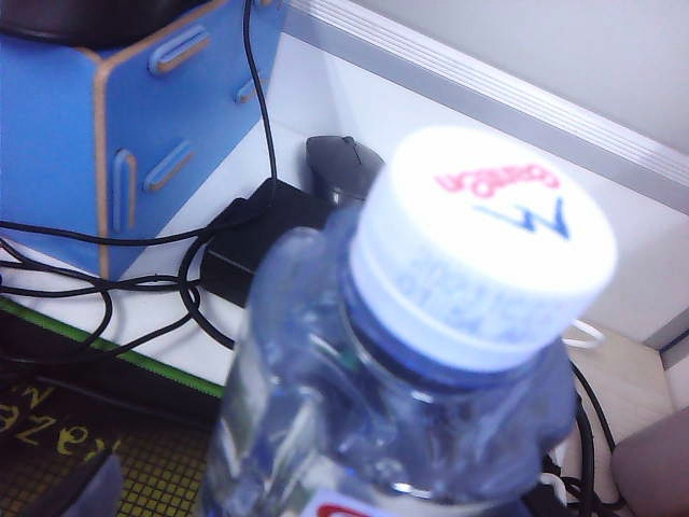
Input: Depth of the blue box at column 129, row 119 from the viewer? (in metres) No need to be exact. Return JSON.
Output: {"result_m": 0.20}
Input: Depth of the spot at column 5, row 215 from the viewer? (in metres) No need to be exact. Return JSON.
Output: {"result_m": 0.23}
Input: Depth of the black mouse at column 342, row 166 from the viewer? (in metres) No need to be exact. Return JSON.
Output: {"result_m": 0.34}
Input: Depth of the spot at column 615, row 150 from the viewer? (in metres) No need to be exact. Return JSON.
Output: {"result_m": 0.35}
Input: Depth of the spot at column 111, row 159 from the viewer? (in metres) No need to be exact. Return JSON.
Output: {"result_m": 0.20}
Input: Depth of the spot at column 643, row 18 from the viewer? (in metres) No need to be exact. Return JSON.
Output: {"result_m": 0.30}
